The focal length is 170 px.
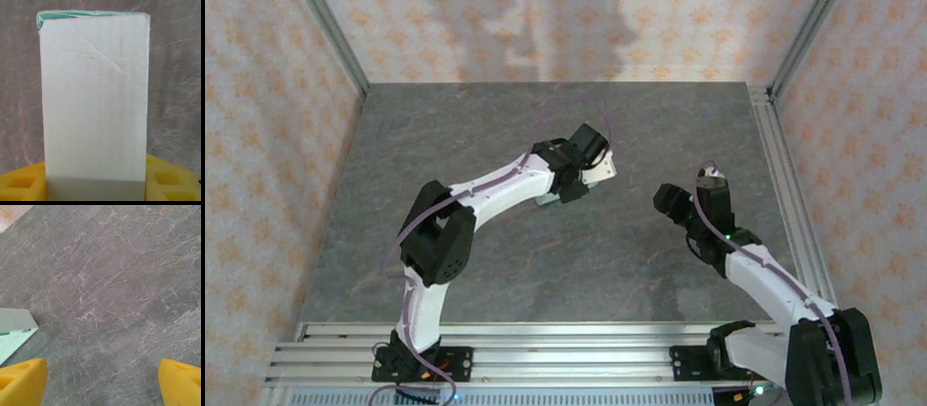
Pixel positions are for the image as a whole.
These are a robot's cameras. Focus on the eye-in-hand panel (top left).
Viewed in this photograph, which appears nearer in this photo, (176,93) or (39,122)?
(176,93)

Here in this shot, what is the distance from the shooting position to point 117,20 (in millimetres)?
58

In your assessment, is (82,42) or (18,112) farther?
(18,112)

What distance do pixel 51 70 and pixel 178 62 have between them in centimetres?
11.6

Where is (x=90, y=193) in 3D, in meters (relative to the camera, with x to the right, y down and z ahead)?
(-0.004, 0.038, 0.066)

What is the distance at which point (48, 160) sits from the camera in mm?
66

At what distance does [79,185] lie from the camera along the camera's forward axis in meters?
0.066

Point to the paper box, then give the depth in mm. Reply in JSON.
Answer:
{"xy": [94, 96], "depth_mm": 63}

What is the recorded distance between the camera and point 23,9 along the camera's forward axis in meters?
0.202

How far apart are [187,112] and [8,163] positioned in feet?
0.927

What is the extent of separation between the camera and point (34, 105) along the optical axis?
0.221m

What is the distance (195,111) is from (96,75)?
0.115 metres

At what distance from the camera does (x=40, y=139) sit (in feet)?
0.747

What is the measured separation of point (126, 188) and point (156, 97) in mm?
103

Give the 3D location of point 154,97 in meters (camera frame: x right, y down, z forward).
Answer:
(0.049, -0.002, 0.153)

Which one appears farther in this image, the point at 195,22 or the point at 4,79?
the point at 4,79

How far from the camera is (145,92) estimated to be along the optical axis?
0.061 m

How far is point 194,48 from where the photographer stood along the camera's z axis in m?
0.134
